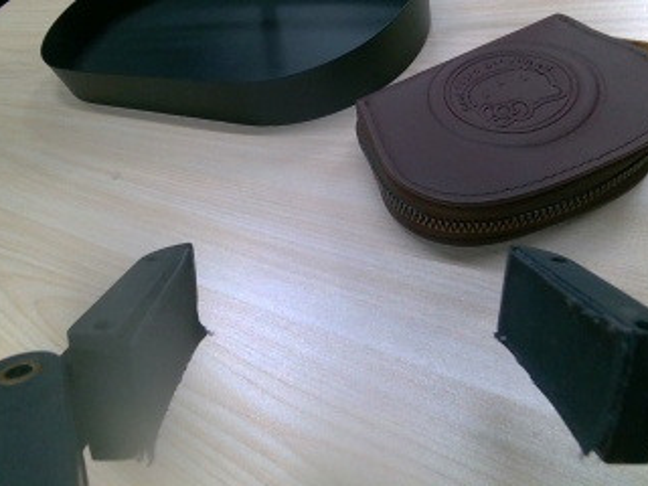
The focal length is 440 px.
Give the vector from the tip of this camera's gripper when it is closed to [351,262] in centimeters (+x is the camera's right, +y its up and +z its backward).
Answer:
(0.6, -0.1, -6.4)

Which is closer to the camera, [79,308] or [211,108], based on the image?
[79,308]

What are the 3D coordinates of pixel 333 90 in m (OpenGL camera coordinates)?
(0.005, 0.077, -0.221)

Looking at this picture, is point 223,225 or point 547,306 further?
point 223,225

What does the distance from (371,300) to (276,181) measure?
0.08 m

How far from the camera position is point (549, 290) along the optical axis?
0.264 ft

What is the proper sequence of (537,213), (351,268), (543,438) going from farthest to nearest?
(351,268) → (537,213) → (543,438)

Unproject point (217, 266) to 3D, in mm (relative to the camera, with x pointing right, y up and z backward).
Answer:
(-47, -10, -193)

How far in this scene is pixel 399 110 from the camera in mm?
180

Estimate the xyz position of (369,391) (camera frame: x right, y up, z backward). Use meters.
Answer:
(0.015, -0.049, -0.146)

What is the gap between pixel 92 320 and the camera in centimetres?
6.7

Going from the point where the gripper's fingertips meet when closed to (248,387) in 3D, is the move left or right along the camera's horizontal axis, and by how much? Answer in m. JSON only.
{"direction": "left", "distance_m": 0.032}

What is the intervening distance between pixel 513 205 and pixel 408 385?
0.07 meters

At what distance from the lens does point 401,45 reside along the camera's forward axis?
22.5cm

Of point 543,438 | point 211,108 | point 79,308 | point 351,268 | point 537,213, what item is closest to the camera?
point 543,438

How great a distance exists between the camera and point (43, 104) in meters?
0.33

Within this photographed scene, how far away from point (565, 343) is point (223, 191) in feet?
0.57

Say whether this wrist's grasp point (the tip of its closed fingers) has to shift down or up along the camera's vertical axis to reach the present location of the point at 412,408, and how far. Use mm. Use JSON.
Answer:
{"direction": "down", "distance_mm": 46}

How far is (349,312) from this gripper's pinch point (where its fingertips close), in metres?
0.06

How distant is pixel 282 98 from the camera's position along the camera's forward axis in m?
0.22

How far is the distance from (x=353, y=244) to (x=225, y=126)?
4.64 inches

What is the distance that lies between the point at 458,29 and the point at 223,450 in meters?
0.24

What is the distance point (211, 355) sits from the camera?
16.9cm

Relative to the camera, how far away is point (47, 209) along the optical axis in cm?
25.0

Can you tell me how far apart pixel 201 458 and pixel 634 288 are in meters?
0.15

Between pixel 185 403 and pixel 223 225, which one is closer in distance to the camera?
pixel 185 403

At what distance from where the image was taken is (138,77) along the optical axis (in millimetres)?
254
